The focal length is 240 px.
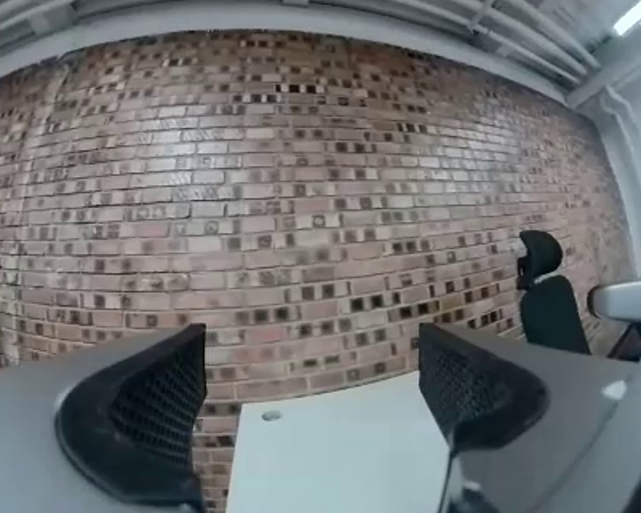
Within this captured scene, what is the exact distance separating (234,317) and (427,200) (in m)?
0.848

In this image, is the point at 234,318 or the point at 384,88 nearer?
the point at 234,318

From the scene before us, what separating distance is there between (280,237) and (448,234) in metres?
0.680

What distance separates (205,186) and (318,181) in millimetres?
402

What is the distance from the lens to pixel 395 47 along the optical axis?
1.009 meters

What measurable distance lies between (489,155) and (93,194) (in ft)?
5.898

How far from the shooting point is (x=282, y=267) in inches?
30.79

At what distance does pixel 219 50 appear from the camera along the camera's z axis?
0.790 meters

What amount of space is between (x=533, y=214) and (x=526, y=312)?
0.901 metres

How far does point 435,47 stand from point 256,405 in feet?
6.635

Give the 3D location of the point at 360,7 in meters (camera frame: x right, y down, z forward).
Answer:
(0.281, -1.603, 1.056)

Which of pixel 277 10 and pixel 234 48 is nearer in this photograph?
pixel 234 48

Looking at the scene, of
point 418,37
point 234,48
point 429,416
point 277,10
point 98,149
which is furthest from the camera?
point 418,37

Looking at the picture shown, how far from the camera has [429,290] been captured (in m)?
0.889

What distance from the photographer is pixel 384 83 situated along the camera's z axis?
0.955 m

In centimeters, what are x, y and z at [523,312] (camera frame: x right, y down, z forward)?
(55.0, 17.2, 55.5)

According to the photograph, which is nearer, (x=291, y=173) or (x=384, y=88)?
(x=291, y=173)

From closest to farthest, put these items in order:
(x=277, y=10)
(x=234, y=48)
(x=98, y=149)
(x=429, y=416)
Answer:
(x=429, y=416), (x=98, y=149), (x=234, y=48), (x=277, y=10)

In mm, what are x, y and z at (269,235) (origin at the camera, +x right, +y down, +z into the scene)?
(-169, -67, 782)

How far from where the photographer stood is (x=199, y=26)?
2.522ft

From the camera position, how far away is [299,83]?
2.814 feet

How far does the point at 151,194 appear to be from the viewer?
2.296ft

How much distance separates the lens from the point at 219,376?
70.6cm
